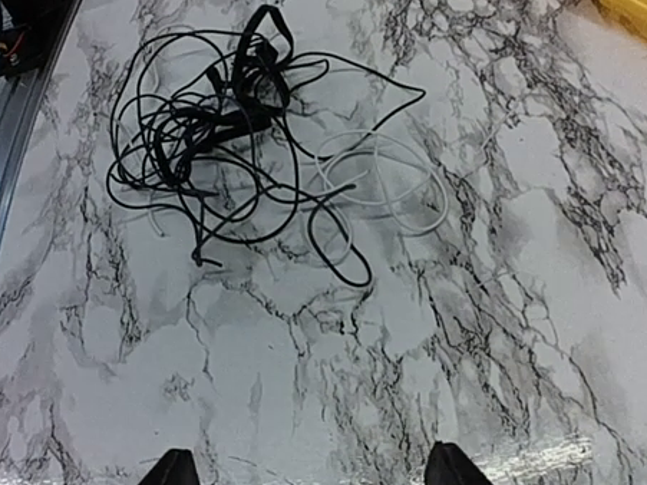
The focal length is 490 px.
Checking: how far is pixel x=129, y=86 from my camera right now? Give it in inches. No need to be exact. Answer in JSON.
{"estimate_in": 14}

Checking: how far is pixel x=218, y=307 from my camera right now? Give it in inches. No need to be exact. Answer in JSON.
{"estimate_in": 10}

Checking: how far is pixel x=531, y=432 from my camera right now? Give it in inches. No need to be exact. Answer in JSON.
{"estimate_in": 8}

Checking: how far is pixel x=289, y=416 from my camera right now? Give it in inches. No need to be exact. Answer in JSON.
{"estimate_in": 9}

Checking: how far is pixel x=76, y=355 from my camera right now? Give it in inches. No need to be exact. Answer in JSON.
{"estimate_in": 10}

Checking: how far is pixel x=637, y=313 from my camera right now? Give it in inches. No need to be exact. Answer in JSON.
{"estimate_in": 9}

